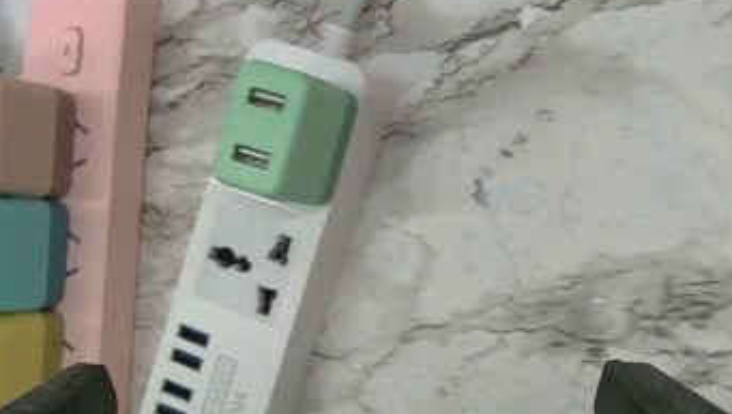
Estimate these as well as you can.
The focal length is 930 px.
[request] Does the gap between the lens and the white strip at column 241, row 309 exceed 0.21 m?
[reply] yes
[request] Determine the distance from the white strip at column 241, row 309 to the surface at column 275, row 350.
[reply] approximately 0.020 m
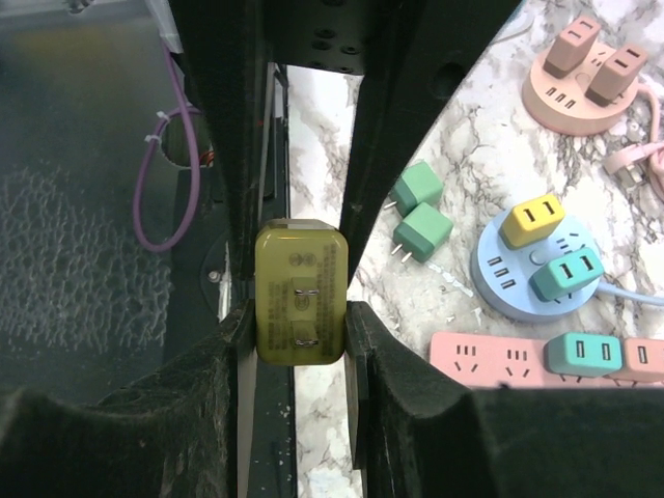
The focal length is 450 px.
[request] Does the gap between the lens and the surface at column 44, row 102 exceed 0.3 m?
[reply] yes
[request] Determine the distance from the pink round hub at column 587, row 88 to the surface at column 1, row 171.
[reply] approximately 0.684 m
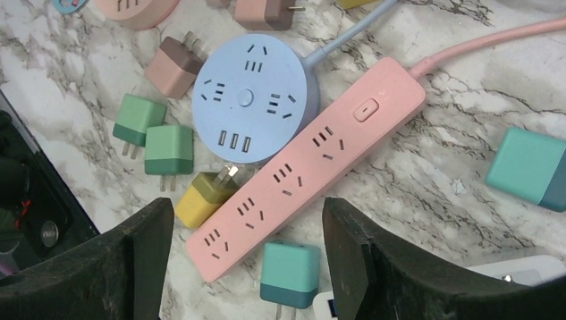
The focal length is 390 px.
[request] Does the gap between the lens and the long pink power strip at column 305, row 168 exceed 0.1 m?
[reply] yes
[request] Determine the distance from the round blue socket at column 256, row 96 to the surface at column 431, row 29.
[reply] approximately 0.142 m
